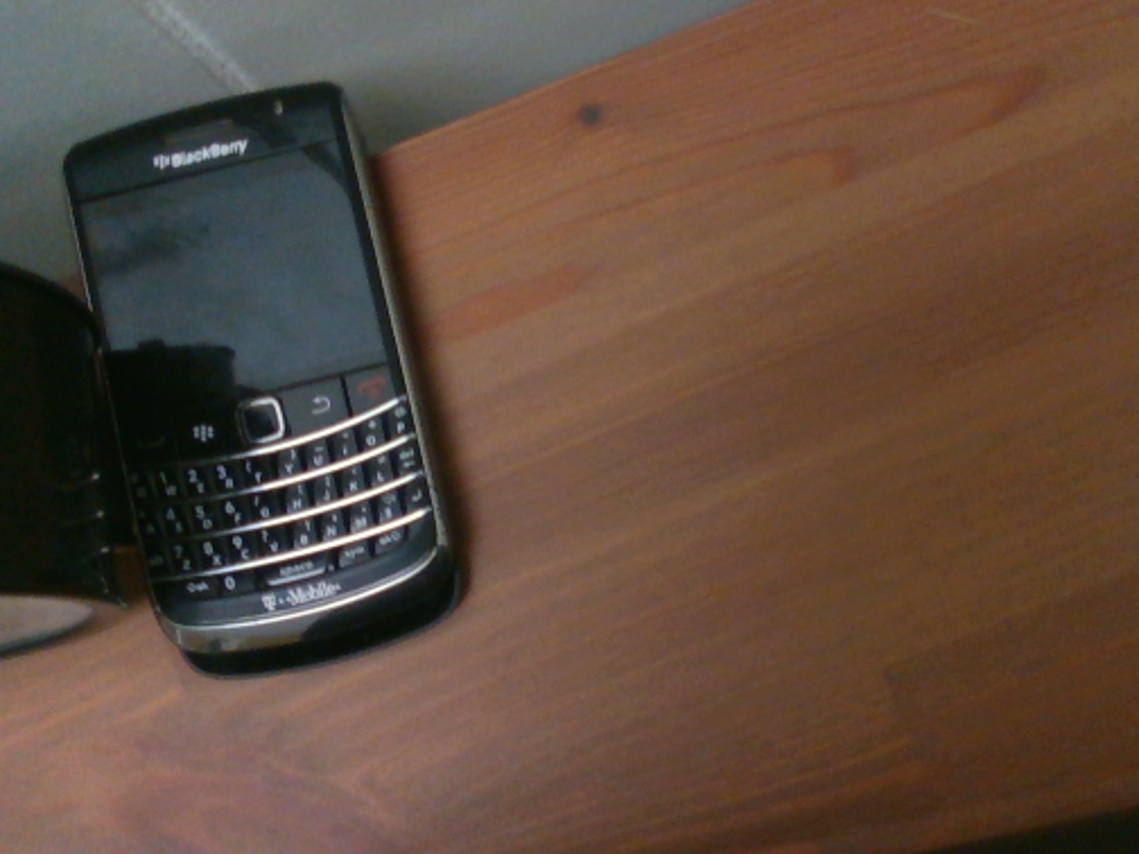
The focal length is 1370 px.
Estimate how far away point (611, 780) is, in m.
0.263
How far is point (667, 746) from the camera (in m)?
0.263
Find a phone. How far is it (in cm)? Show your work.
Position in the image: (263, 382)
Endpoints: (205, 106), (320, 659)
Size in the image = sqrt((320 - 205)**2 + (659 - 106)**2) = 565 px
Actual size ~ 10.8 cm
Distance = focal length * actual size / size in the image = 1370 * 10.8 / 565 = 26.2 cm
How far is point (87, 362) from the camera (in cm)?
23.4
